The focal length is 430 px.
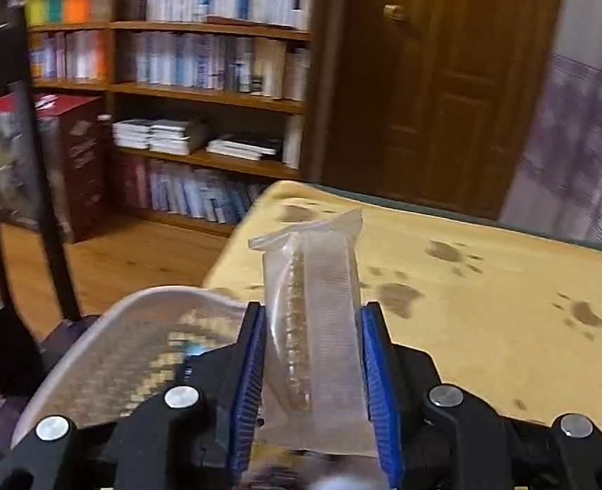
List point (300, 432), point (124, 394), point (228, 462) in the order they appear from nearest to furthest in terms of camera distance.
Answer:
point (228, 462)
point (300, 432)
point (124, 394)

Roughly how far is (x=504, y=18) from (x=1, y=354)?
1770mm

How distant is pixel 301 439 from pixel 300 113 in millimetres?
1457

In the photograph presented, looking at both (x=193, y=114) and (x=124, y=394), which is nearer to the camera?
(x=124, y=394)

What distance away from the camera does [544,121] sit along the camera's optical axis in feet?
4.18

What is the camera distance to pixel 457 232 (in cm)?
49.5

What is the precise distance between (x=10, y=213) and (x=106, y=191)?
46.6 centimetres

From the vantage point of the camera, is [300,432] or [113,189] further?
[113,189]

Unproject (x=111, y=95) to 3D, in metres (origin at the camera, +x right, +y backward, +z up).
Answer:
(-0.779, -1.562, 0.594)

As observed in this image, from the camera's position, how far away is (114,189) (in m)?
1.78

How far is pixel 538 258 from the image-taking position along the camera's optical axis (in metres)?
0.47

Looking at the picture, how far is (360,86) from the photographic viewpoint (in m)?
1.59

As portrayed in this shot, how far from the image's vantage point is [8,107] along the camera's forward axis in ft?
4.56

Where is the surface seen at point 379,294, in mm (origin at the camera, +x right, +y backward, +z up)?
(70, -380, -45)

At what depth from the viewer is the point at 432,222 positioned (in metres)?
0.51

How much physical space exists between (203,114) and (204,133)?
77 millimetres

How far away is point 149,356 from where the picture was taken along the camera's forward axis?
0.24 metres

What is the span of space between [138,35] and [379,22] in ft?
3.07

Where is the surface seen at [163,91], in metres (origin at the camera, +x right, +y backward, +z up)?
(-0.532, -1.527, 0.580)

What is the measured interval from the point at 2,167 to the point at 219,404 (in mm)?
1870

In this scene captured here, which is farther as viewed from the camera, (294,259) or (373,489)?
(373,489)

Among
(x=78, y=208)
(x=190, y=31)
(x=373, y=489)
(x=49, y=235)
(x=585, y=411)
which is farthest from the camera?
(x=78, y=208)

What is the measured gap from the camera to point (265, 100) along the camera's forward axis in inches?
57.98
